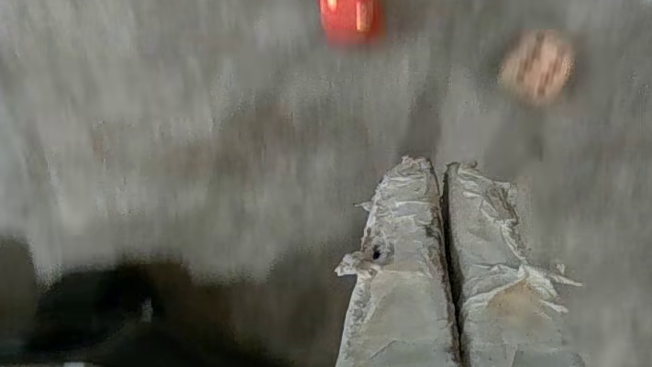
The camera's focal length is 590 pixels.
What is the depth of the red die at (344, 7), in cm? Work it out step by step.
Actual size ≈ 4.9 cm
Edge pixels: (320, 10), (378, 5)
Size in the image = sqrt((378 - 320)^2 + (10 - 5)^2) = 58 px
Depth = focal length * actual size / size in the image = 590 * 4.9 / 58 = 49.8 cm
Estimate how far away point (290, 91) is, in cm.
56.9
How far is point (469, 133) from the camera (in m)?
0.562
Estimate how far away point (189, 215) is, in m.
0.609
